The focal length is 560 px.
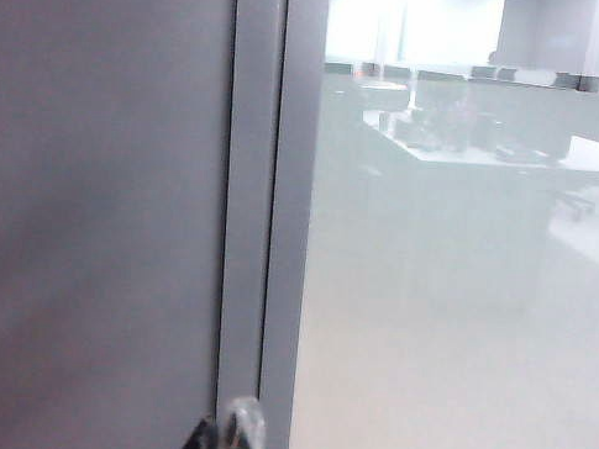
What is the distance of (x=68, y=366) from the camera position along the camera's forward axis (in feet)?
1.272

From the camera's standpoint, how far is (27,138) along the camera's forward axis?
34.2 cm

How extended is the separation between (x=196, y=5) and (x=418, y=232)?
342mm

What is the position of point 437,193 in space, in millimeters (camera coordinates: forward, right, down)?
(577, 140, -32)

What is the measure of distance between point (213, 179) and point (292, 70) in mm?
85

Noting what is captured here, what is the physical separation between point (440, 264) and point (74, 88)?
15.88 inches

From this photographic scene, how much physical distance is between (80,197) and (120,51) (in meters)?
0.096

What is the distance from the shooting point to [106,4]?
1.068 feet

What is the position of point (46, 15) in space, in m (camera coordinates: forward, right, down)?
(0.324, -0.149, -0.124)

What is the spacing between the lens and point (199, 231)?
37.0cm

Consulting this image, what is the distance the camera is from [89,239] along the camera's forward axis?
0.365 m

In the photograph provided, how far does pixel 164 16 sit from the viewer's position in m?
0.331

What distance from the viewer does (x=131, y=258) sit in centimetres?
37.1

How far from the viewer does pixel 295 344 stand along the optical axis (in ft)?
1.294

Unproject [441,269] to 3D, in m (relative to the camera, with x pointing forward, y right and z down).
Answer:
(0.596, 0.148, 0.047)

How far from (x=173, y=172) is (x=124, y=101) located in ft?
0.173

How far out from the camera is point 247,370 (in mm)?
397

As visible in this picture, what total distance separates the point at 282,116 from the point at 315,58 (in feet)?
0.133
